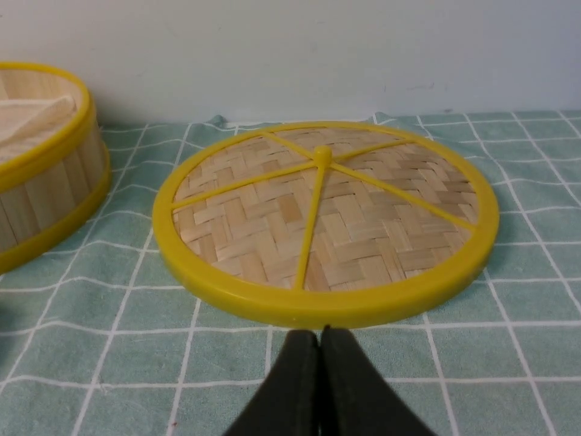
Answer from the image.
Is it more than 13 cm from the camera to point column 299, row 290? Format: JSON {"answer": true}
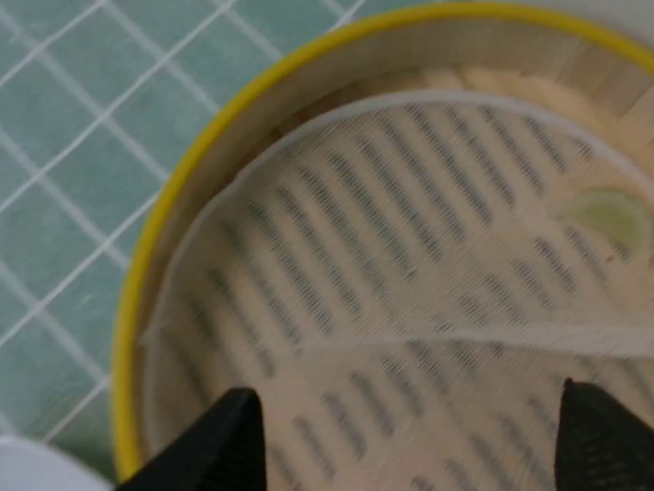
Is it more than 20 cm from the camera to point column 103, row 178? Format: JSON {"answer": true}
